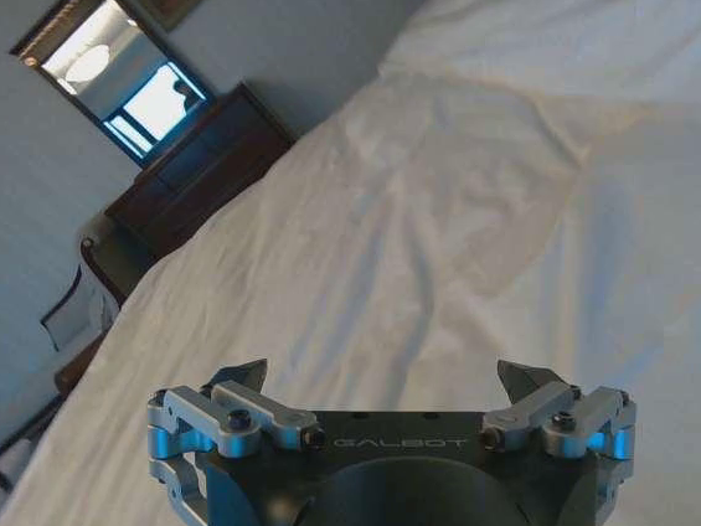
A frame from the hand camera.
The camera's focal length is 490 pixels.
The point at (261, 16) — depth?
about 3.1 metres
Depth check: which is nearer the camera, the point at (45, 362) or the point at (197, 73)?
the point at (197, 73)
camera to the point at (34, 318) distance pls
about 3.7 metres
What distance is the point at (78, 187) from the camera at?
about 3.4 metres
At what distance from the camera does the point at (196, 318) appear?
about 0.9 metres
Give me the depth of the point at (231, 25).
about 3.1 metres
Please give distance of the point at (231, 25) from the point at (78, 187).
about 1.5 metres
